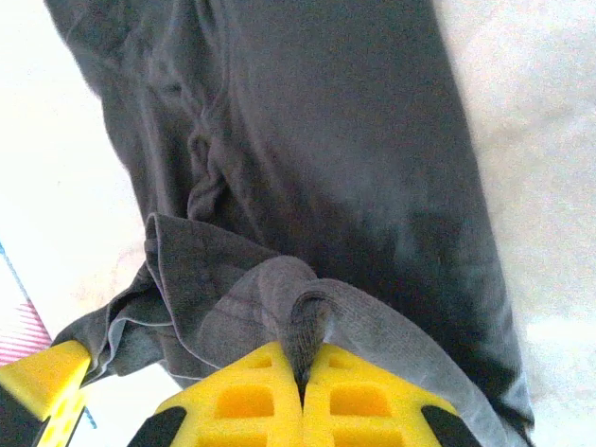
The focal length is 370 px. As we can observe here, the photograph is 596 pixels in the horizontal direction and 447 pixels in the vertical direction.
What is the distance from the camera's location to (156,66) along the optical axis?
0.729 feet

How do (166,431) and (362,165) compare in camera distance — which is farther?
(362,165)

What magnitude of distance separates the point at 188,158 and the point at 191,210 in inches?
1.32

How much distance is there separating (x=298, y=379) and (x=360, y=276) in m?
0.131

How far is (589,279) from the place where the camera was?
15.1cm

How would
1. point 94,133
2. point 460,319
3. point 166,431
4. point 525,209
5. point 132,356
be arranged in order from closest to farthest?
point 166,431
point 525,209
point 460,319
point 132,356
point 94,133

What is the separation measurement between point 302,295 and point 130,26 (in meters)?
0.224

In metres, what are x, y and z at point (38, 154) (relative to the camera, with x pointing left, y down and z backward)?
(0.271, -0.072, -0.382)

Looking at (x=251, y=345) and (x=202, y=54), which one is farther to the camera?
(x=202, y=54)

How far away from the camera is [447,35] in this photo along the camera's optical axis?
14.9 cm

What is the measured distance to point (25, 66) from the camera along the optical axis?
1.100 ft

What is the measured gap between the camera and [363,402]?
70 millimetres

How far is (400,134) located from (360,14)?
54 mm

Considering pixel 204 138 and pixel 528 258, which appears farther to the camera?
pixel 204 138

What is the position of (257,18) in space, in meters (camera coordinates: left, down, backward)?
(0.020, -0.101, -0.183)

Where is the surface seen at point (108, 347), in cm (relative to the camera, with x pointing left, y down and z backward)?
(10.1, 6.6, -19.5)

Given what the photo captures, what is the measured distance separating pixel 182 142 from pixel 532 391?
0.239 m

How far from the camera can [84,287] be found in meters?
0.435

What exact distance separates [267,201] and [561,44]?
148 mm

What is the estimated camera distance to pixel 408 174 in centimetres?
16.9

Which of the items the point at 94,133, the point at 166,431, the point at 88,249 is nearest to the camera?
the point at 166,431

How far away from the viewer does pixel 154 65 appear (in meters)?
0.223

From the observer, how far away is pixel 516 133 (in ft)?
0.485
